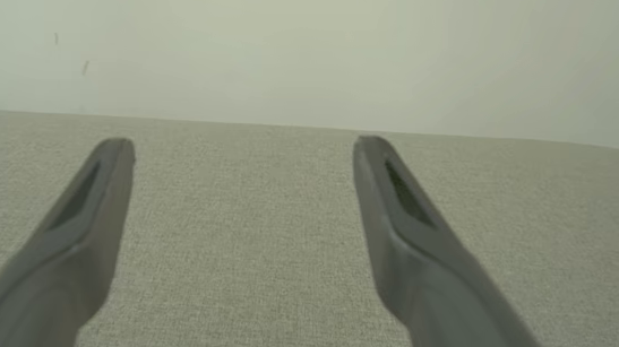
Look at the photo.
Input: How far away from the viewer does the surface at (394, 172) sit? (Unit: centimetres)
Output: approximately 10.3 cm
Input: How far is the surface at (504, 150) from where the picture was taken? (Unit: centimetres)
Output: approximately 48.1 cm
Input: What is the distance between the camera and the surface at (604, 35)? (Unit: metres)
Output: approximately 0.606 m
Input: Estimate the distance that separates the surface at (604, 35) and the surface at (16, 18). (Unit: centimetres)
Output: approximately 64.6 cm
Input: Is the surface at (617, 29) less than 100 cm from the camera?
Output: yes
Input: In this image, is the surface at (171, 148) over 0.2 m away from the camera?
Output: yes
